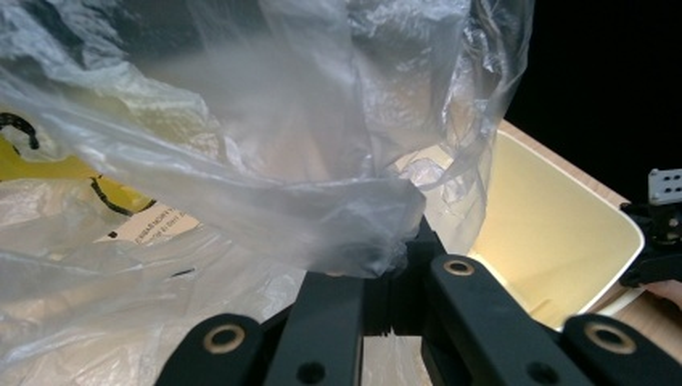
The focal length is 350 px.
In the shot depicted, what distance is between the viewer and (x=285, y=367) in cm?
5.1

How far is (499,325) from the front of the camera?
0.189 ft

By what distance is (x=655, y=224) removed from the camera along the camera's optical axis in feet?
1.137

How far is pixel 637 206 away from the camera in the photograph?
387 millimetres

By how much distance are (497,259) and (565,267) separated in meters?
0.068

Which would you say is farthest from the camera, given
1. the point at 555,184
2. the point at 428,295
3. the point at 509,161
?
the point at 509,161

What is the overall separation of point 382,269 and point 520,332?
0.031m

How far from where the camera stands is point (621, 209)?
40.2 centimetres

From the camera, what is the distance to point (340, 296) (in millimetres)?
69

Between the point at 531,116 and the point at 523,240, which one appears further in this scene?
the point at 531,116

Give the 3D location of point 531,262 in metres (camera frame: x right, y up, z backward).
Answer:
(0.187, -0.068, -0.342)

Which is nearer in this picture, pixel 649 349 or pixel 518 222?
pixel 649 349

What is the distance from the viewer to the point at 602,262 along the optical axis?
0.285 m

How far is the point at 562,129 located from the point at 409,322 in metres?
0.927

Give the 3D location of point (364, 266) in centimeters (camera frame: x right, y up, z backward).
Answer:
(0.5, -1.6, -7.9)

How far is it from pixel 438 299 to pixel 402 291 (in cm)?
1.3

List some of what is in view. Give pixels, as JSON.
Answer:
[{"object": "bag", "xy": [242, 161]}]

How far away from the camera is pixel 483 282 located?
0.070 meters
